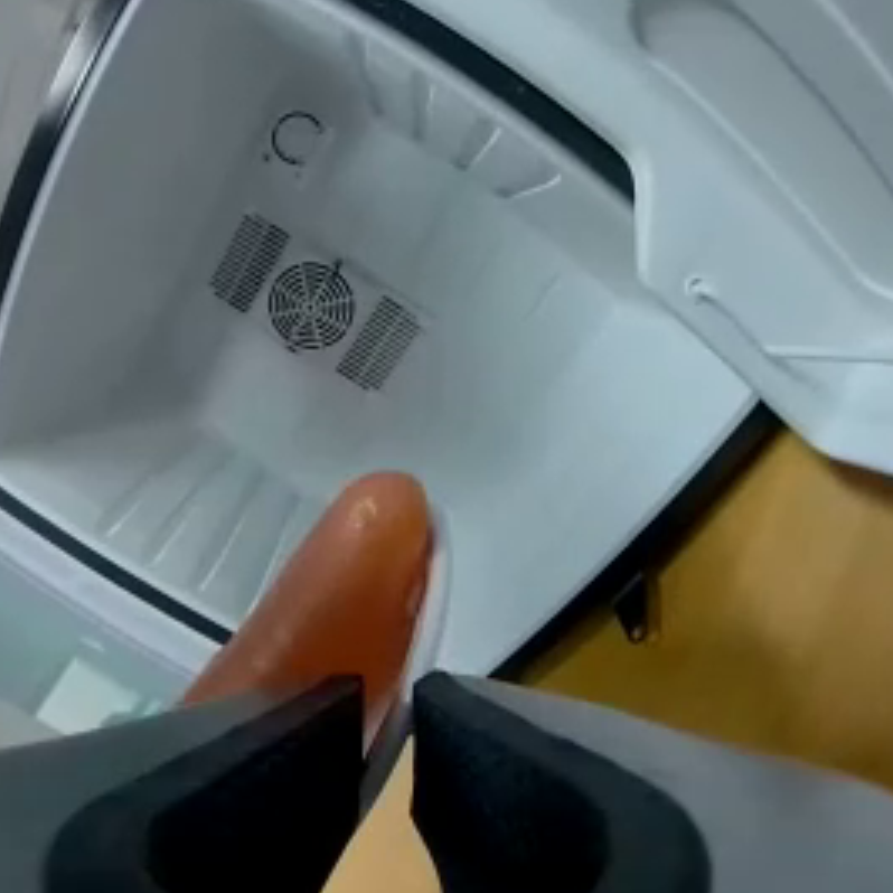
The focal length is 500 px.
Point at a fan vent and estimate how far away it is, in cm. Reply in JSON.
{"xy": [313, 300], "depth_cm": 46.0}
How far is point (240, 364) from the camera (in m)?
0.487
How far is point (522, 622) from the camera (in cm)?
34.2
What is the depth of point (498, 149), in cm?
26.4
